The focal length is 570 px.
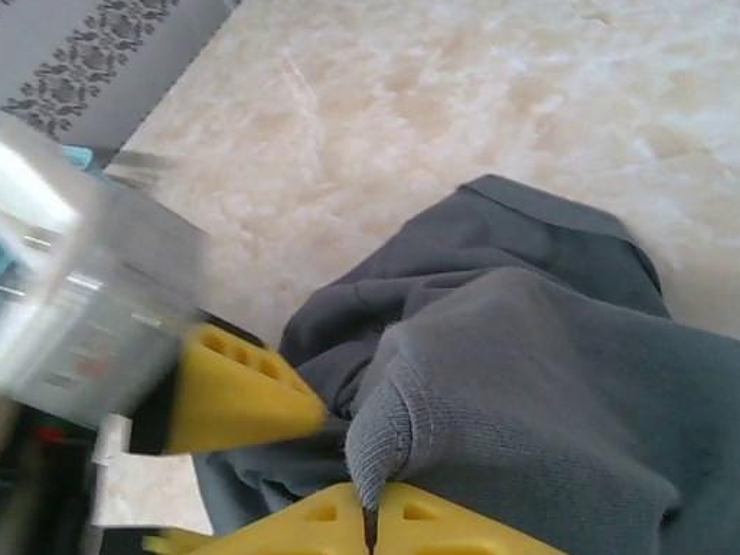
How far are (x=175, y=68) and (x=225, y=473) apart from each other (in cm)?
66.5

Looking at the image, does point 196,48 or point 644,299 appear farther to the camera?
point 196,48

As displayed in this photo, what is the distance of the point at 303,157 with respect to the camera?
1.807 feet

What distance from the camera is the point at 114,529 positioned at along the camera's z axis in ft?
0.44

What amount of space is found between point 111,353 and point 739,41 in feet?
1.58

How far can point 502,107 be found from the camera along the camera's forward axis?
482 mm

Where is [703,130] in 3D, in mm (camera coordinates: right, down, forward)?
(229, -101, 393)

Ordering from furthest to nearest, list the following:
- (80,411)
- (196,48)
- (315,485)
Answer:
(196,48) > (315,485) > (80,411)

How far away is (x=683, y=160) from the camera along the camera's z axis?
38.6 centimetres

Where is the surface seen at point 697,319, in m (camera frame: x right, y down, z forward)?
(0.188, 0.024, 0.325)

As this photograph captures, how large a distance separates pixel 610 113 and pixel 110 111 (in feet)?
2.06

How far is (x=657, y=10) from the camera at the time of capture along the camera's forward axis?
0.47 meters

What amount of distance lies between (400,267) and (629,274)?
149 millimetres

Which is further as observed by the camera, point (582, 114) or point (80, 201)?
point (582, 114)

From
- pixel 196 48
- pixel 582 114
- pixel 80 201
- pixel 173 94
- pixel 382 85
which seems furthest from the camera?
pixel 196 48

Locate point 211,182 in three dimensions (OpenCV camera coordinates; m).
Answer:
(-0.164, -0.098, 0.589)

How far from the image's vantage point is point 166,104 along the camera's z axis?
72.5 centimetres

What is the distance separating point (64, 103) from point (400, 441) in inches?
30.37

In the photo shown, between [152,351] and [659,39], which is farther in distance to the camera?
[659,39]

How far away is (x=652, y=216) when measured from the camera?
0.37 meters

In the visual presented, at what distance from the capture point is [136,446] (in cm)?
21.2

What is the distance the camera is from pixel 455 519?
0.08 metres

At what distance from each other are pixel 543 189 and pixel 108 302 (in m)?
0.36
